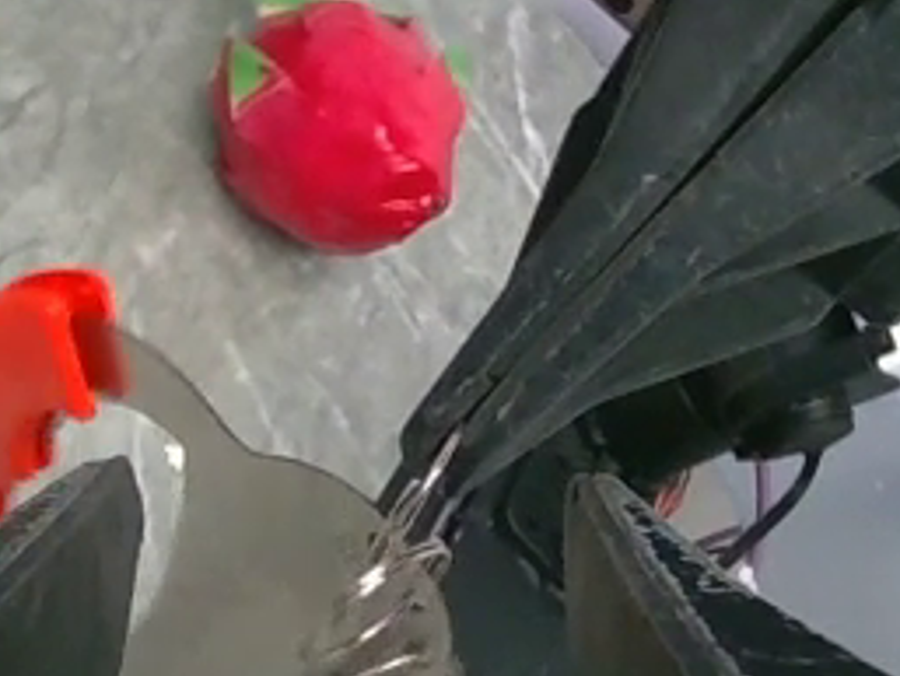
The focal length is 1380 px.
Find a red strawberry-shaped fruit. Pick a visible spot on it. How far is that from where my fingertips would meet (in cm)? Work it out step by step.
Where the fingertips would meet: at (343, 498), depth ≈ 14.9 cm
Red strawberry-shaped fruit: at (334, 120), depth ≈ 49.3 cm
Ahead = object depth - fingertip depth = 49.3 - 14.9 = 34.4 cm
Right of the fingertips ≈ -1.7 cm
Down from the fingertips ≈ -9.4 cm
Distance = sqrt(ahead^2 + right^2 + down^2) = sqrt(34.4^2 + (-1.7)^2 + (-9.4)^2) = 35.7 cm
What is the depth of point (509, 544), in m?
0.573
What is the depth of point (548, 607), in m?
0.571
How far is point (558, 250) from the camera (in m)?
0.170
